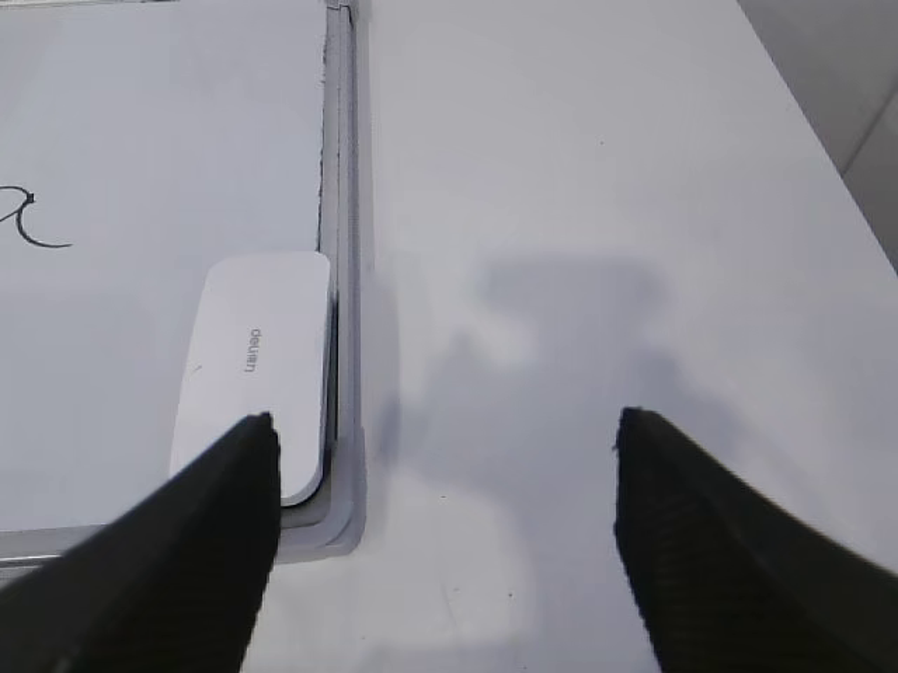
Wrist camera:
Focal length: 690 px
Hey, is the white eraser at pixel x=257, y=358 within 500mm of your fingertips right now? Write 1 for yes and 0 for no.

1

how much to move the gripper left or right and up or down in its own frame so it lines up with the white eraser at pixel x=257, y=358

left 80mm, down 71mm

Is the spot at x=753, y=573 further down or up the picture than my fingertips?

down

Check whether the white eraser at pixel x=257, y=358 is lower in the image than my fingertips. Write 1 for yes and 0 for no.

0

